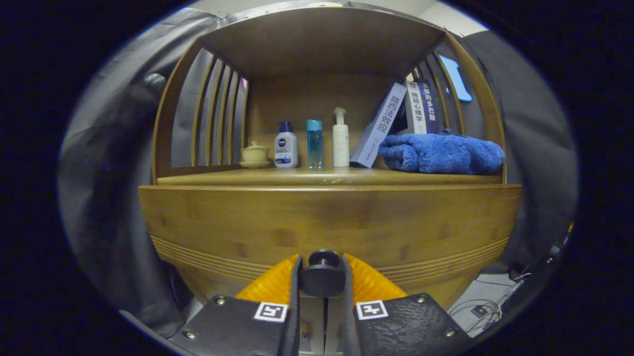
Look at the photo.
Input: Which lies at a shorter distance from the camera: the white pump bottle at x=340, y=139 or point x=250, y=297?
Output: Point x=250, y=297 is closer to the camera.
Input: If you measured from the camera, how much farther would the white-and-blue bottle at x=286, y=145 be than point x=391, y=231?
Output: By about 287 mm.
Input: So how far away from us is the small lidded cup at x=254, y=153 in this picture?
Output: 441 mm from the camera.
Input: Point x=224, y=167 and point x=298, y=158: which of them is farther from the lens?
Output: It's point x=298, y=158.
